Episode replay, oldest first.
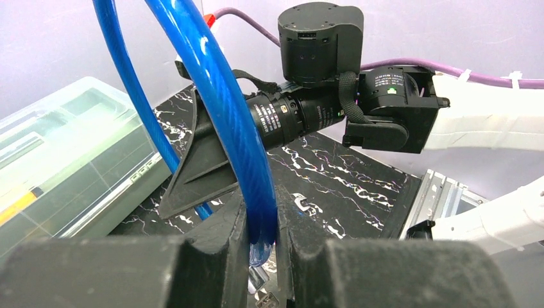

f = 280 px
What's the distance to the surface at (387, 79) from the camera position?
0.259m, roughly.
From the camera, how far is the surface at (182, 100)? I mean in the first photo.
Maybe 0.855m.
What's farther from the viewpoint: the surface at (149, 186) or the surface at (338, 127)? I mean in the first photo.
It would be the surface at (338, 127).
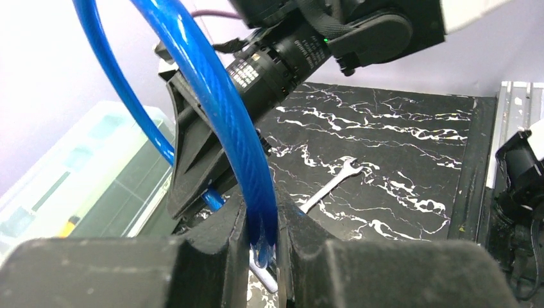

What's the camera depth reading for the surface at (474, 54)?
Roughly 0.536m.
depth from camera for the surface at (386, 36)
The depth is 0.189m.
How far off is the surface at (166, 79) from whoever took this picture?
Depth: 0.295m.
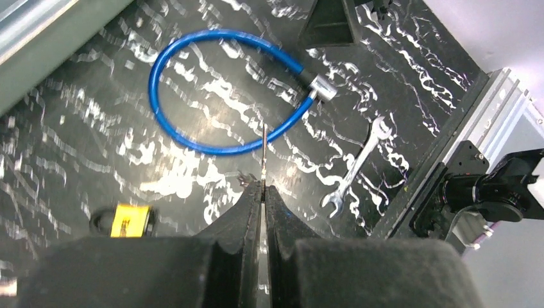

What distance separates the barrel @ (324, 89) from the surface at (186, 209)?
The distance is about 0.252m.
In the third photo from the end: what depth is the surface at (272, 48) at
Approximately 0.751m.
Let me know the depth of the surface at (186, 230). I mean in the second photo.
I'd say 0.571m.
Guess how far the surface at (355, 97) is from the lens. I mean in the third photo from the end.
Approximately 0.247m.
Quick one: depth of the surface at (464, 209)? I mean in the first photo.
Around 0.643m.
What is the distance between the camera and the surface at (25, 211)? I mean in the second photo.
It's 0.422m away.
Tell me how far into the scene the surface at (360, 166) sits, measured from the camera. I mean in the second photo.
0.542m from the camera.
